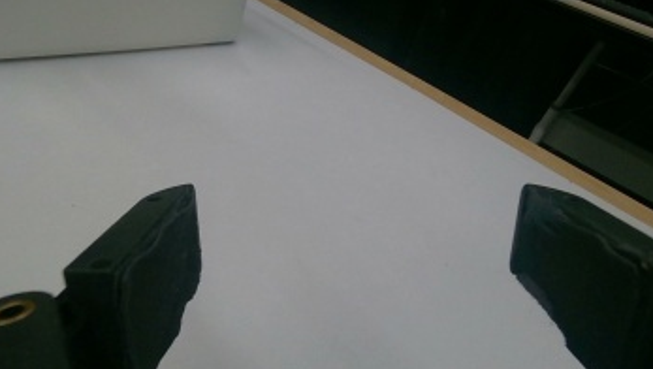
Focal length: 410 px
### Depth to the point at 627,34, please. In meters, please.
I'd estimate 0.925 m.

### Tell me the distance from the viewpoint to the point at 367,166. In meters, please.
Somewhere near 0.331 m.

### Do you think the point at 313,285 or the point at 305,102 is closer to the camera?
Pretty sure it's the point at 313,285.

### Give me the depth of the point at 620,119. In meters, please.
Roughly 1.604 m.

